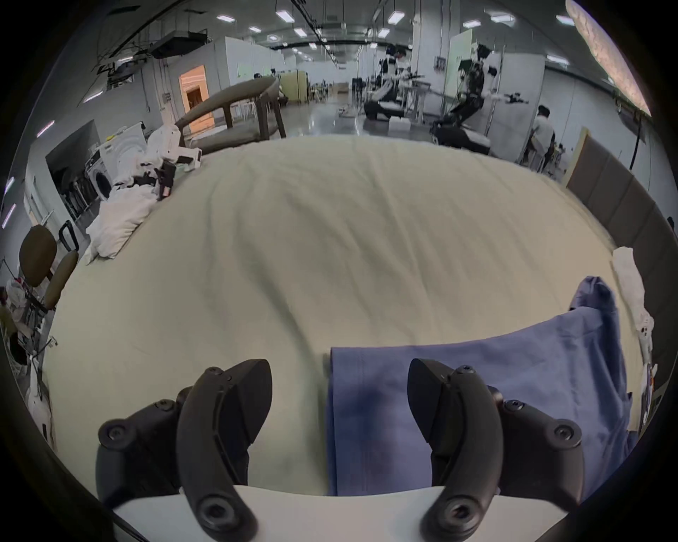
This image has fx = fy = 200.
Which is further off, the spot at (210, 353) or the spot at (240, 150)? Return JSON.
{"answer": "spot at (240, 150)"}
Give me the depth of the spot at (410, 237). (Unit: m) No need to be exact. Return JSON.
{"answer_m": 0.22}
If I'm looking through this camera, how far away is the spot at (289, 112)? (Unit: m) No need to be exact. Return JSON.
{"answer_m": 3.94}
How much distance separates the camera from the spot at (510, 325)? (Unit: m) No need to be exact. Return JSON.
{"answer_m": 0.15}
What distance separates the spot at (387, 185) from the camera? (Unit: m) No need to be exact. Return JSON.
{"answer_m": 0.30}
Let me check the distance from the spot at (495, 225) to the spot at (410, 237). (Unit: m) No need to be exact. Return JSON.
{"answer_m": 0.17}
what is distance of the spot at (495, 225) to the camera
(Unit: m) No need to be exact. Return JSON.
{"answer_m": 0.25}
